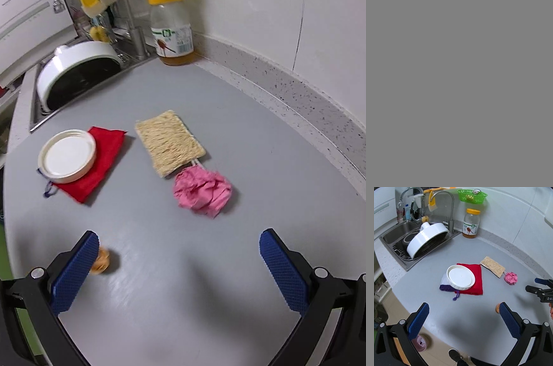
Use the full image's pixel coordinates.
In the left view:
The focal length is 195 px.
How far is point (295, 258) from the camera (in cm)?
7.5
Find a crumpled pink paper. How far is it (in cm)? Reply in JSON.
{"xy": [203, 192], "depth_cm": 20.3}
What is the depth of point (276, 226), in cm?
19.5
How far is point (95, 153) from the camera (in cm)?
26.6
